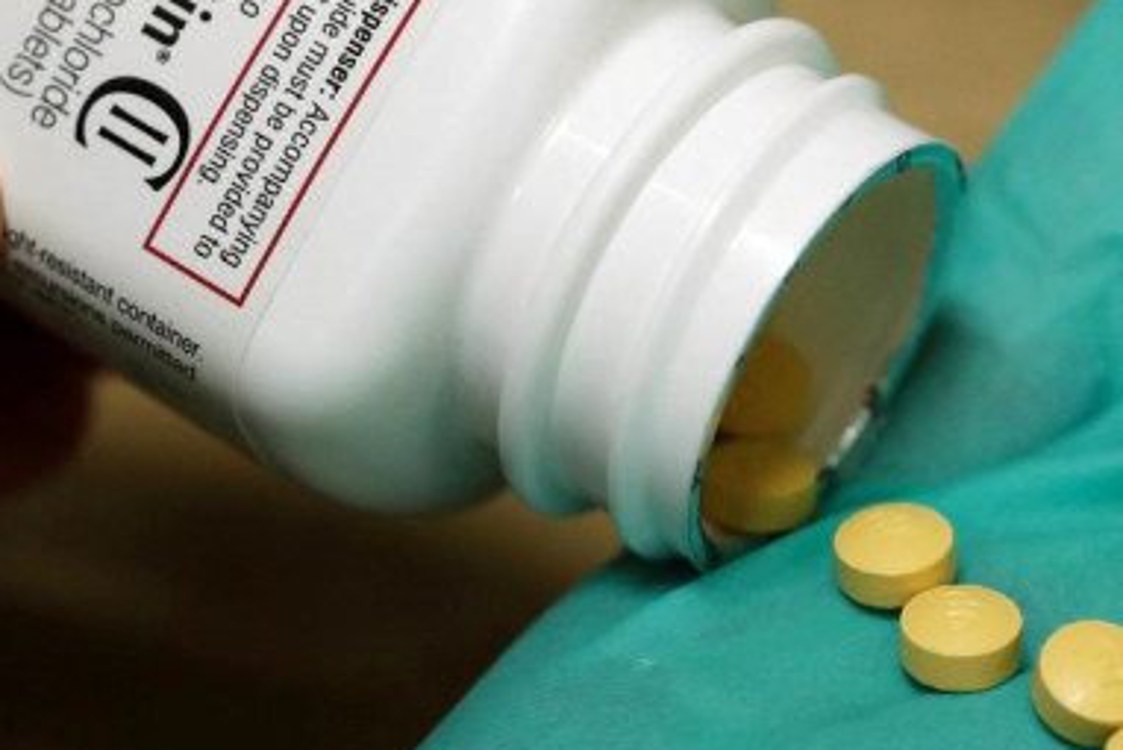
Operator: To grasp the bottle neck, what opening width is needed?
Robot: 1.1 inches.
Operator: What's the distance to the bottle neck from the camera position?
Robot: 7.5 inches.
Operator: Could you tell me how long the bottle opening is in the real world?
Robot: 1.1 inches.
